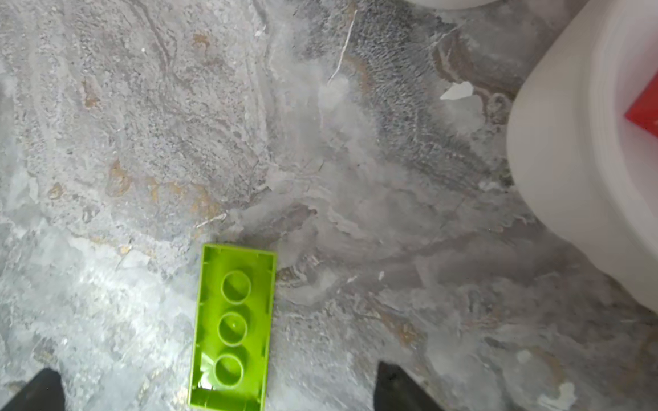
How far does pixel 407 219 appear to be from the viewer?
0.179m

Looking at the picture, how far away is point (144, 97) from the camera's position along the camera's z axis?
0.550 feet

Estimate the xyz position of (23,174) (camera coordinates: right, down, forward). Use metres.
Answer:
(-0.154, -0.014, 0.161)

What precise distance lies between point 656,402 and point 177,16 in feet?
0.796

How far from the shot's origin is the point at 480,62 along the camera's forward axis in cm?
18.1

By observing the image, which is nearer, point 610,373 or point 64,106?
point 64,106

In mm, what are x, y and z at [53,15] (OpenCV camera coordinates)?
(-141, -92, 163)

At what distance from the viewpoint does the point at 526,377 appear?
18.2 centimetres

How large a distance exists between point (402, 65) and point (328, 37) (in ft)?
0.113

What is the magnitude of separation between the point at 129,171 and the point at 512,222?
167 mm

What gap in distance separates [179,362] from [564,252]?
166 mm

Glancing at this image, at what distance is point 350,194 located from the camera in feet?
0.580

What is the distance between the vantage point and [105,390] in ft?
0.545

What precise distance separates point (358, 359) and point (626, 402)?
0.096 metres

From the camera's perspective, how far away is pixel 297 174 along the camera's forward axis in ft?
0.573

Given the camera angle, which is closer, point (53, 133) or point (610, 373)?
point (53, 133)

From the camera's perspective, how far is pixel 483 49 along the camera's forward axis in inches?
7.13

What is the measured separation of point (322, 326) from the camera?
0.176 metres

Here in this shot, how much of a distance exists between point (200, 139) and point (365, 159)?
0.075m

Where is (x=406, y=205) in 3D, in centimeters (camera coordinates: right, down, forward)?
(3.0, -0.1, 17.9)
